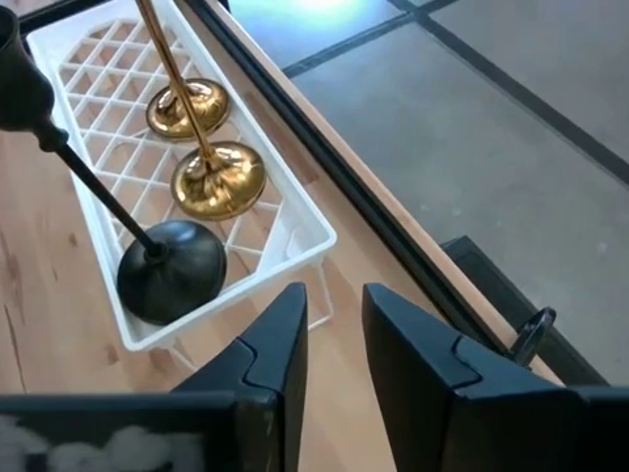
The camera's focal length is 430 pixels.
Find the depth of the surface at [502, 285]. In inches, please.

30.1 in

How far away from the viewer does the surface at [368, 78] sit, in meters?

1.749 m

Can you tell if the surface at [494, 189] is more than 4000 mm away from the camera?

No

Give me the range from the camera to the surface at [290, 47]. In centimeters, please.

187.6 cm

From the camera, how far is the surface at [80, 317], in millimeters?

414 mm

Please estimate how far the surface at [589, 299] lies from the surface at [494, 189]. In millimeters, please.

437 mm

